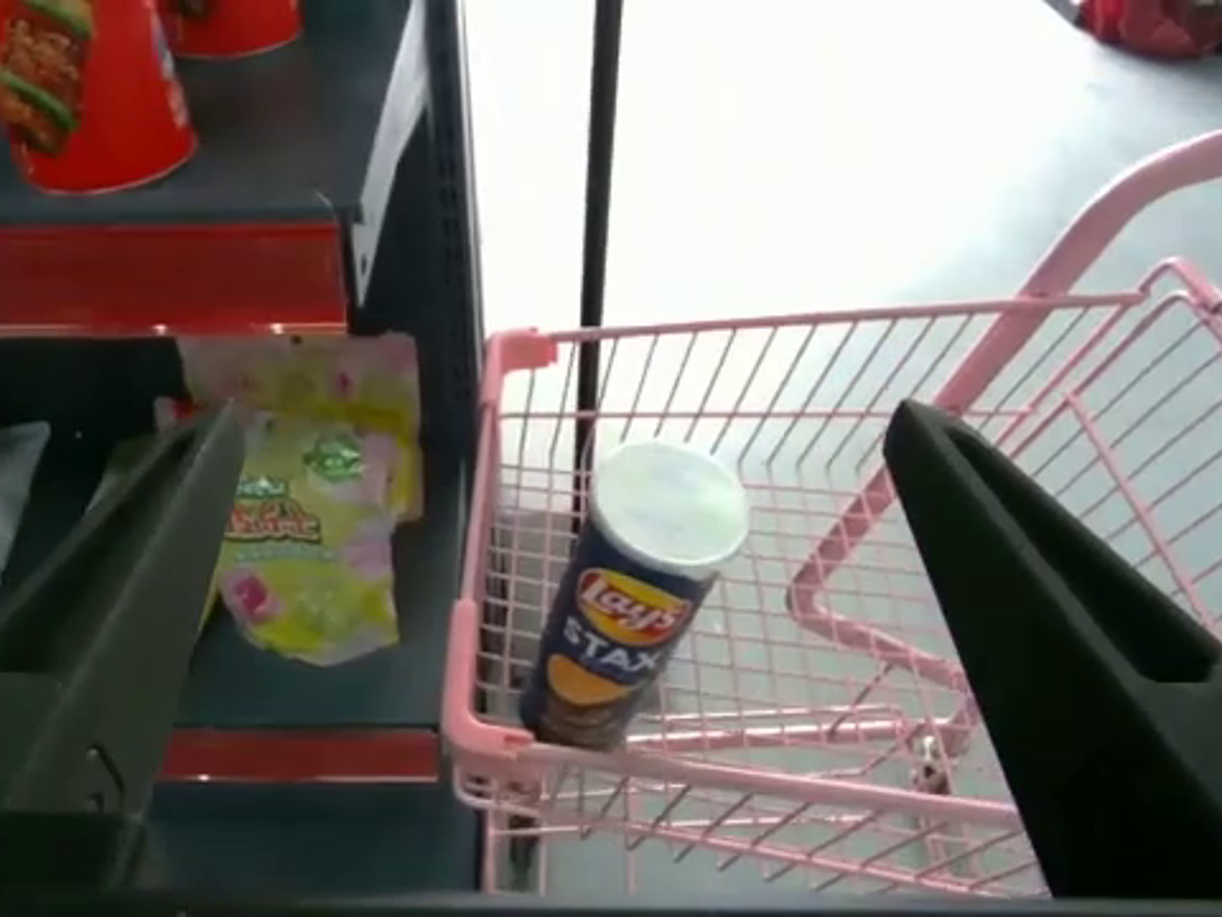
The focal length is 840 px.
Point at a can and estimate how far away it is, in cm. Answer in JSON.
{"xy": [72, 62], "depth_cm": 27.0}
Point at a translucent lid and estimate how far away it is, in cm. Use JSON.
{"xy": [665, 495], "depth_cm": 35.2}
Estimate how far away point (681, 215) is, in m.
2.020
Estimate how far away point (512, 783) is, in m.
0.416
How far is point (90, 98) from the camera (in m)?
0.280
